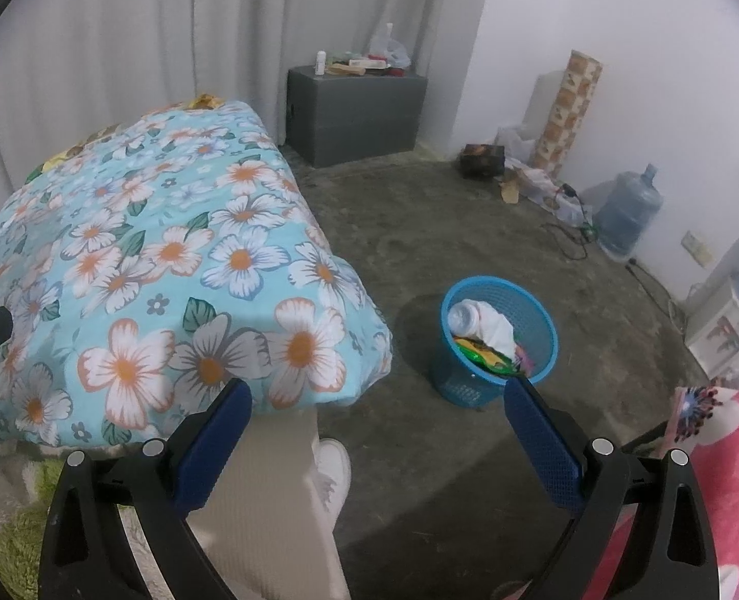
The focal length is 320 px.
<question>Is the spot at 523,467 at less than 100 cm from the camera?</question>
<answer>yes</answer>
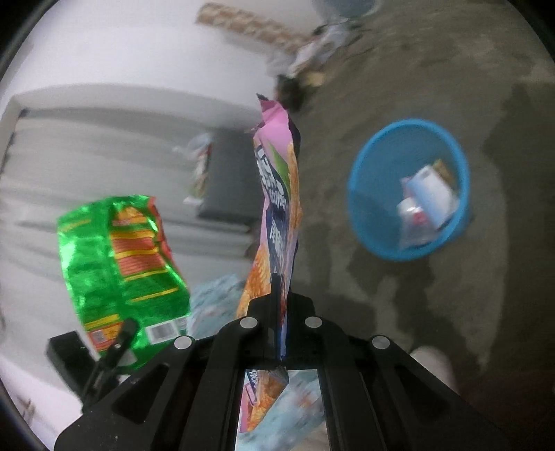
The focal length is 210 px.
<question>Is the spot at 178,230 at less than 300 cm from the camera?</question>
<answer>yes</answer>
